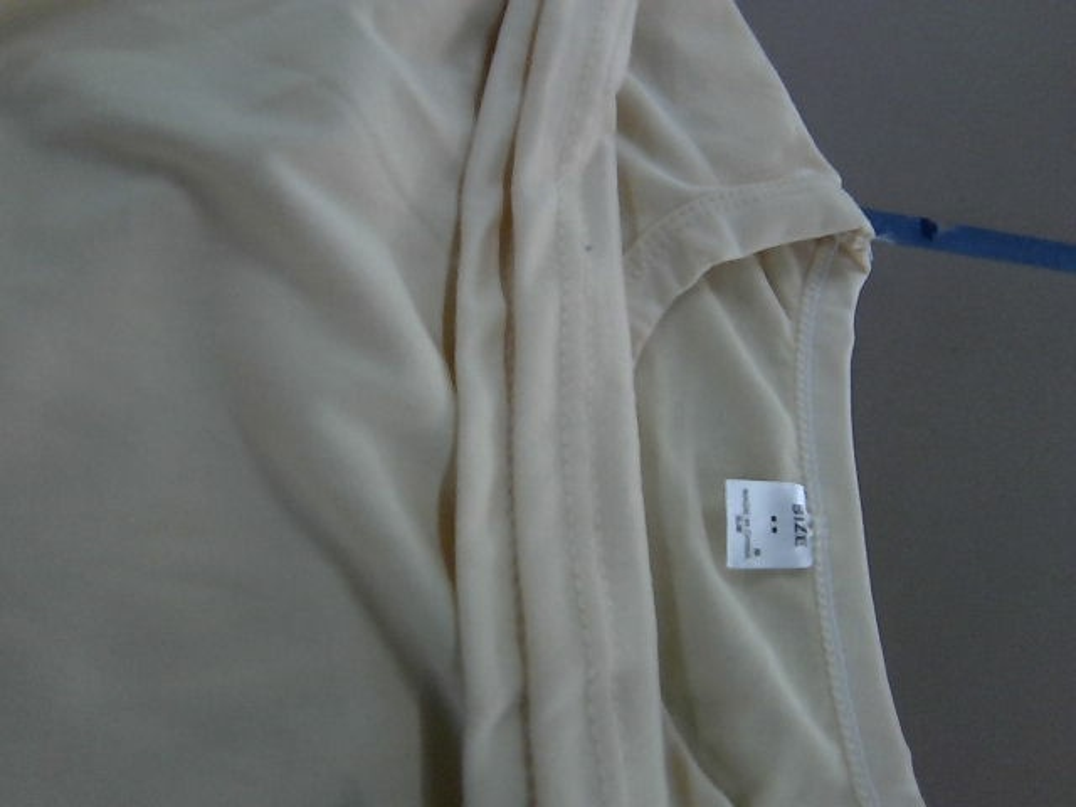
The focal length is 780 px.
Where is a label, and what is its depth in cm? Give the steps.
Position in the image: (767, 511)
Endpoints: (767, 482), (769, 569)
Apparent size = √((769 − 767)² + (569 − 482)²) = 87 px
Real size ≈ 2.0 cm
Depth = focal length × real size ÷ apparent size = 780 × 2.0 ÷ 87 = 17.9 cm
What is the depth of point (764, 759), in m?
0.17
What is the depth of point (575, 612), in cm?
16.1
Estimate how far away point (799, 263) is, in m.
0.20
